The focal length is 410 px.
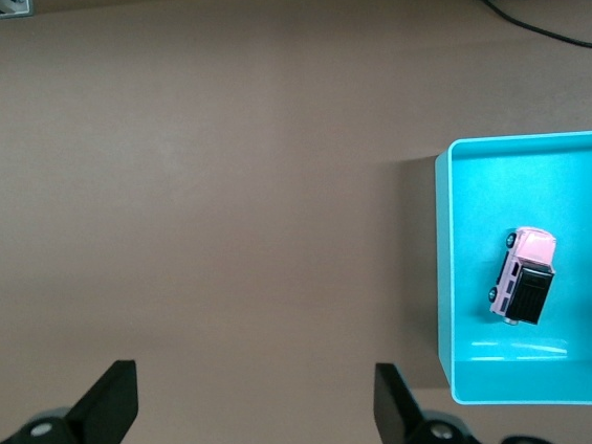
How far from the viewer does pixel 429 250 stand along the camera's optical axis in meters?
0.586

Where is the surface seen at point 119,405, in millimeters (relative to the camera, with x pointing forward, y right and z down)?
(134, -59, 62)

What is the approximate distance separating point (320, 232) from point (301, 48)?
263 millimetres

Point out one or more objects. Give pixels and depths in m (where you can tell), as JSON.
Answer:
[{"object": "pink jeep toy", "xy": [523, 275], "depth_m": 0.532}, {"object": "turquoise bin", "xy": [443, 286]}]

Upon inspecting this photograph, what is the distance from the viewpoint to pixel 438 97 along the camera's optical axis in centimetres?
56.3

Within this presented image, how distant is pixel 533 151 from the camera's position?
55.7cm

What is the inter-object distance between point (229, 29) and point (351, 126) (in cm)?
22.3

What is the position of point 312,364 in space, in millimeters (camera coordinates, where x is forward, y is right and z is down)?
(617, 25, 218)

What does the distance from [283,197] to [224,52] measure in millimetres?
225

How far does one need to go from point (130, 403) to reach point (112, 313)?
0.553m

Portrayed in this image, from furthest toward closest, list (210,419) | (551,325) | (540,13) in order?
(210,419) > (551,325) > (540,13)

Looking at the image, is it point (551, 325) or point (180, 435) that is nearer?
point (551, 325)

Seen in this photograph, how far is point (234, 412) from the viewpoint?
0.636m

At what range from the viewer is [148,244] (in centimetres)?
62.1

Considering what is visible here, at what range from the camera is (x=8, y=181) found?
63.2cm

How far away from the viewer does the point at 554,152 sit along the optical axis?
0.555m

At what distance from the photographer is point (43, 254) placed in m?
0.639

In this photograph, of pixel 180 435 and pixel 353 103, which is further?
pixel 180 435
